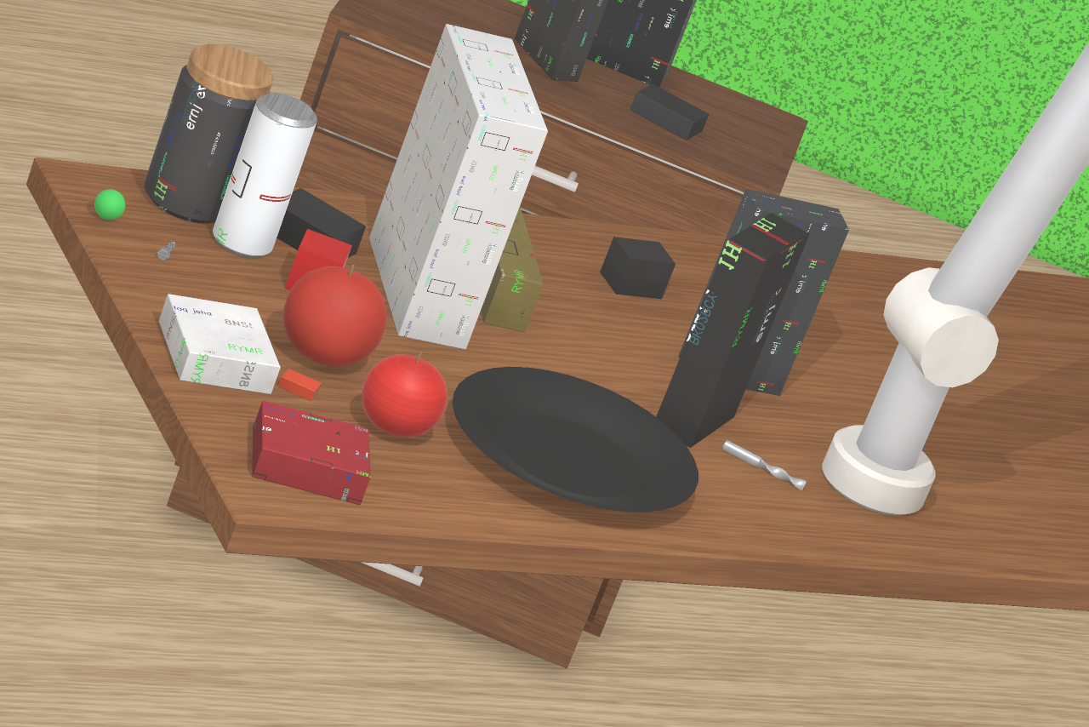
Prompt: Using depth, how far is the block at column 637, row 267 from the box at column 457, row 186? No need to be exact.
Response: About 0.3 metres.

Prompt: What's the depth to the block at column 637, row 267? No need to be exact.
Response: About 3.7 metres.

Prompt: Camera distance of the box at column 457, row 186? No need to be exact.
Response: About 3.4 metres.

Prompt: Between the surface at column 865, row 328 and the surface at column 1023, row 318, what's the distance? No need to be exact.
Response: About 0.2 metres.

